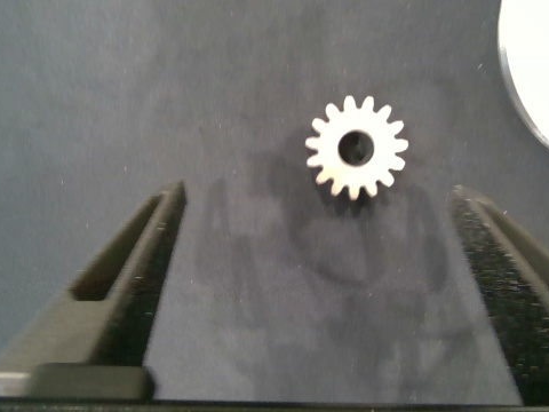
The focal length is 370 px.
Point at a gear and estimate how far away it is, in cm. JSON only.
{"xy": [357, 144], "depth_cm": 17.4}
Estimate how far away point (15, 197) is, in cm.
18.7
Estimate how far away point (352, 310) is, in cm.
19.1
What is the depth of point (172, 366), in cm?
20.1
